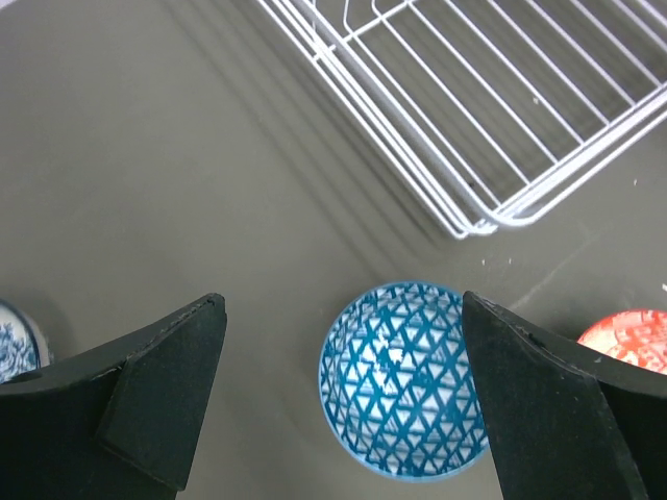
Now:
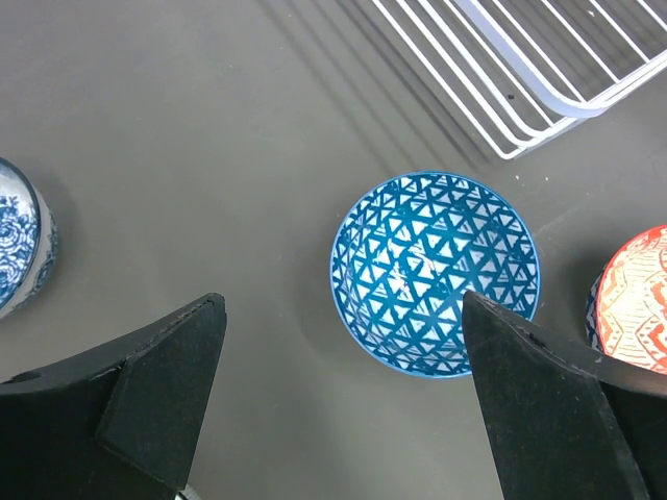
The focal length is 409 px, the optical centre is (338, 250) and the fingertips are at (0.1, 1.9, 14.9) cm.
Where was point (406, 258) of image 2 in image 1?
[388, 351]
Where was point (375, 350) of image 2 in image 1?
[367, 457]
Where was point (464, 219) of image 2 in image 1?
[437, 314]
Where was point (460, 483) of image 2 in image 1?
out of view
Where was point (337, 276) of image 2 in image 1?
[326, 388]
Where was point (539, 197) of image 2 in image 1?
[505, 278]
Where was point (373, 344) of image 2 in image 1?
[364, 450]
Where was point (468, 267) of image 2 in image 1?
[445, 356]
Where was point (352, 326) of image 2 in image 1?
[344, 436]
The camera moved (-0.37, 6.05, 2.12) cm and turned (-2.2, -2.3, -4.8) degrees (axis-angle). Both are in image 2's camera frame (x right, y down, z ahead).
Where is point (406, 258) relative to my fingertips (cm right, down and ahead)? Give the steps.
Same point in image 1: (388, 351)
Lens distortion: small
With the camera's turn undone = (388, 351) rotated by (2.2, 2.3, 4.8) degrees = (396, 339)
Shift in y = 339 − 258 = 81 px
Pixels from centre = 339 − 250 = 89 px
Depth = (focal length × move down − pixels from centre × move ahead) / shift = (409 × 6.05 − 89 × 2.12) / 81 = (2474.45 − 188.68) / 81 = 2285.77 / 81 = 28.2 cm
Right of the camera = (x − centre x) × depth / focal length = (406 − 338) × 28.2 / 409 = 4.7 cm
Down from the camera = (y − centre y) × depth / focal length = (258 − 250) × 28.2 / 409 = 0.6 cm
Offset = (right, down, depth) − fingertips = (4.7, 0.6, 28.2) − (0.1, 1.9, 14.9) = (4.6, -1.3, 13.3) cm
Between the fingers? no
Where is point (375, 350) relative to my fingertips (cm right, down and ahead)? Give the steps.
Same point in image 1: (367, 457)
Lens distortion: small
With the camera's turn undone = (367, 457) rotated by (2.2, 2.3, 4.8) degrees = (366, 441)
Shift in y = 441 − 350 = 91 px
Pixels from centre = 441 − 250 = 191 px
Depth = (focal length × move down − pixels from centre × move ahead) / shift = (409 × 6.05 − 191 × 2.12) / 91 = (2474.45 − 404.92) / 91 = 2069.53 / 91 = 22.7 cm
Right of the camera = (x − centre x) × depth / focal length = (375 − 338) × 22.7 / 409 = 2.1 cm
Down from the camera = (y − centre y) × depth / focal length = (350 − 250) × 22.7 / 409 = 5.6 cm
Offset = (right, down, depth) − fingertips = (2.1, 5.6, 22.7) − (0.1, 1.9, 14.9) = (2.0, 3.7, 7.8) cm
Between the fingers? no
